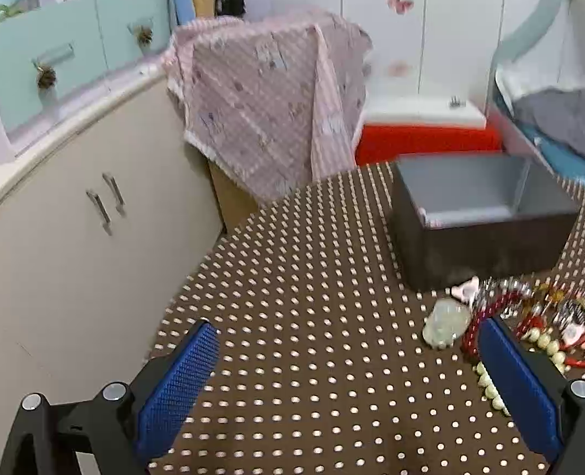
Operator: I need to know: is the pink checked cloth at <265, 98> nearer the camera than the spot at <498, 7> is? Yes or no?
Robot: yes
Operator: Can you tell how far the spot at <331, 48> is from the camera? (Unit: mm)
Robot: about 873 millimetres
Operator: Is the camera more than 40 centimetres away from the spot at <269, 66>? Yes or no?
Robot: yes
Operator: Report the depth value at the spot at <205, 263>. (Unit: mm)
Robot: about 296 millimetres
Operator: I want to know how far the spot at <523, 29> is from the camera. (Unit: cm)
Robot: about 111.1 centimetres
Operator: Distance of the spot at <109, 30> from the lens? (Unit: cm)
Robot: about 68.9 centimetres
